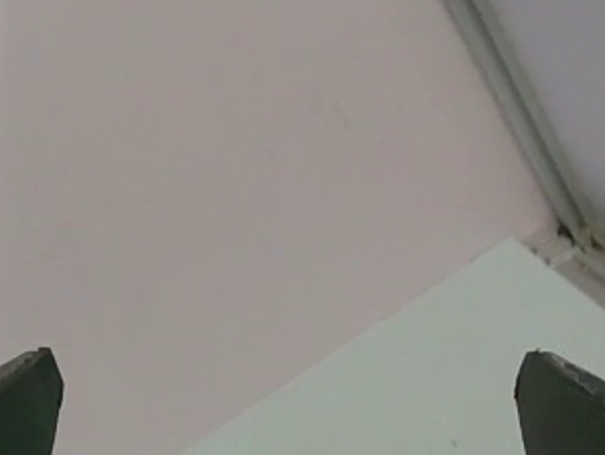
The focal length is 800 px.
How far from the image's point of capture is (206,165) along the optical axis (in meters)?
0.79

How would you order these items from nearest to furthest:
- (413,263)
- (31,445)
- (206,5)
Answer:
1. (31,445)
2. (206,5)
3. (413,263)

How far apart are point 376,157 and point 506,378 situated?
261 mm

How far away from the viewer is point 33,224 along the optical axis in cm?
76.9

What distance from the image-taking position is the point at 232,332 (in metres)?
0.85

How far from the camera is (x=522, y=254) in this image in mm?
835

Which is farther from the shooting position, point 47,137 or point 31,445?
point 47,137

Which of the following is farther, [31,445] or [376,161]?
[376,161]

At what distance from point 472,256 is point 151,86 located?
388mm

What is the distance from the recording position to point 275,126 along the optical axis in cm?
78.7

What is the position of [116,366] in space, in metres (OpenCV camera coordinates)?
(-0.197, 0.148, 0.834)

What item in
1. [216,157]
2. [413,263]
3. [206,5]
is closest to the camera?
[206,5]

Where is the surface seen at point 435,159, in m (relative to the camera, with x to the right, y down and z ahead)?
(0.138, -0.070, 0.832)

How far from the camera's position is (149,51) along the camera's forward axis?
0.74 metres

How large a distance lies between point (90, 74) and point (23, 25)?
70 millimetres

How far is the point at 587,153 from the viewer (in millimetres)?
764

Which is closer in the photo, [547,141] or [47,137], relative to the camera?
[47,137]

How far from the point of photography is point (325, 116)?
2.607ft

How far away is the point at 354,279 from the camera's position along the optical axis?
33.73 inches

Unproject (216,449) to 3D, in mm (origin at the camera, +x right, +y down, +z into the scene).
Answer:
(-94, 241, 847)

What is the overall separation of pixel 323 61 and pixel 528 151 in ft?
0.79

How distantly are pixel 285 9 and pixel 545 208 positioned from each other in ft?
1.17

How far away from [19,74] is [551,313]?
53.4 centimetres
